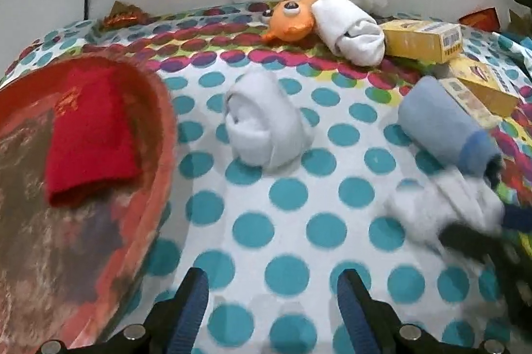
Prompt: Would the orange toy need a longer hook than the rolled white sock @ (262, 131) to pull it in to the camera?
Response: yes

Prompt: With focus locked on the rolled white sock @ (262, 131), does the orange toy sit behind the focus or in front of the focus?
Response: behind the focus

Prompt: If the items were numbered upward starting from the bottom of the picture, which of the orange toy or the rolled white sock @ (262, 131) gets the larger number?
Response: the orange toy

